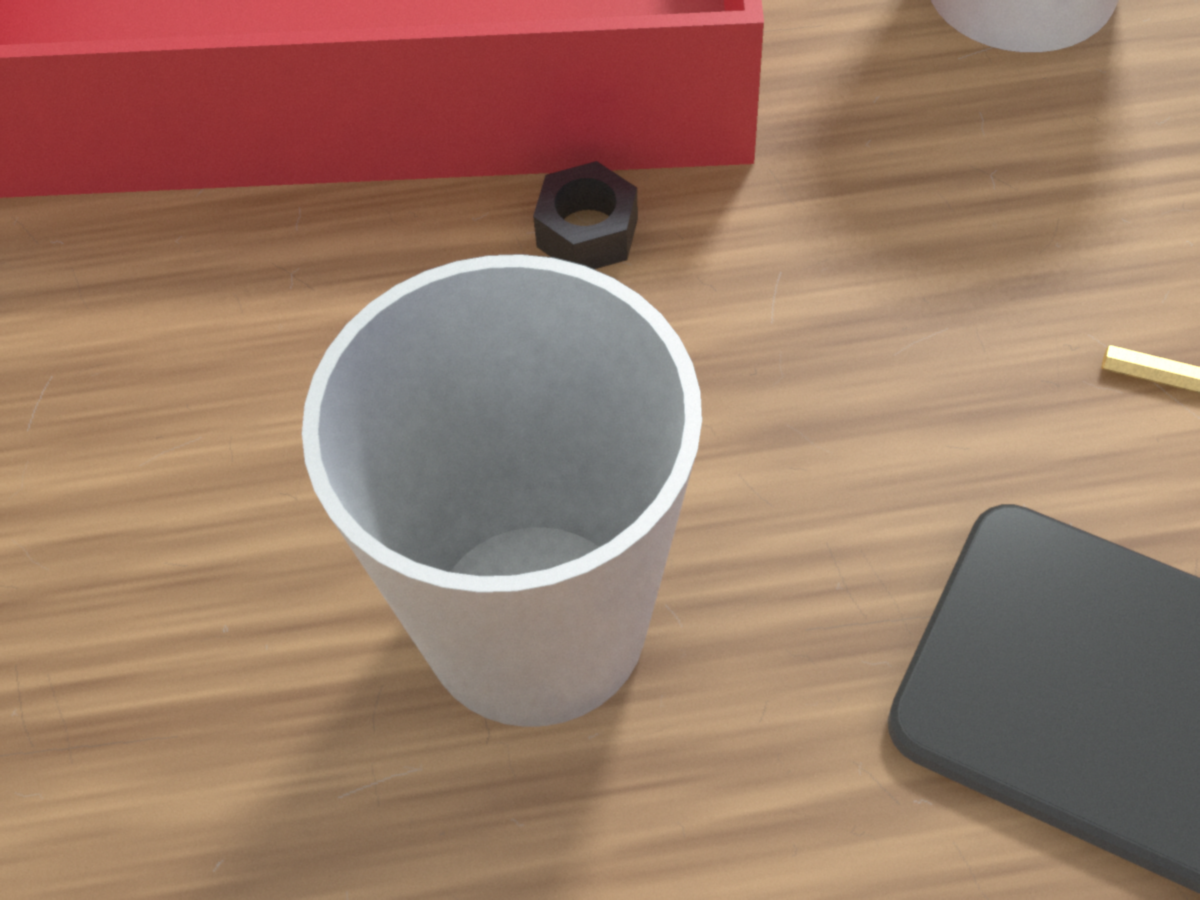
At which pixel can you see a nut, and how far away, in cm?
[582, 196], 44.6 cm

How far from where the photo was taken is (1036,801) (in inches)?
13.79

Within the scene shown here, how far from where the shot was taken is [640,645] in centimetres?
36.7

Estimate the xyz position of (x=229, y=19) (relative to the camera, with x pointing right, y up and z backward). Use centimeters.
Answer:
(-11.3, 13.1, -49.2)

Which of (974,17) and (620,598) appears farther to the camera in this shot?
(974,17)

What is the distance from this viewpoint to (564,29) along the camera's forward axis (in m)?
0.41

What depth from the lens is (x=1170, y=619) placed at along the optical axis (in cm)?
37.1

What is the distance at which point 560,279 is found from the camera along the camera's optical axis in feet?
1.07

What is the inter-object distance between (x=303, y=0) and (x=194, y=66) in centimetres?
8.5

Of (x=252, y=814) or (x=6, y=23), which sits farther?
(x=6, y=23)

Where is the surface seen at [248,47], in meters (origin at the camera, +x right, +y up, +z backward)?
(-0.090, 0.104, -0.415)

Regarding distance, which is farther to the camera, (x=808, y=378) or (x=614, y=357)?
(x=808, y=378)

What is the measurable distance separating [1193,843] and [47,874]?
9.83 inches

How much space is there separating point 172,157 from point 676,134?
140mm

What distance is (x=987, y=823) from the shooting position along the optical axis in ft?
1.17

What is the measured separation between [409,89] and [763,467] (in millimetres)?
138

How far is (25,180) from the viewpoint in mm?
456

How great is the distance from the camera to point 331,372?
313 millimetres
